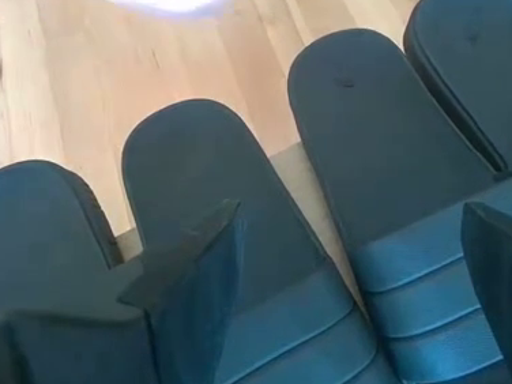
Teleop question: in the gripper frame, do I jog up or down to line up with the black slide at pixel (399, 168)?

down

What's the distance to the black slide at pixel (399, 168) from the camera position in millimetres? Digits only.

228

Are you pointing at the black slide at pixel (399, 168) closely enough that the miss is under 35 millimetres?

No

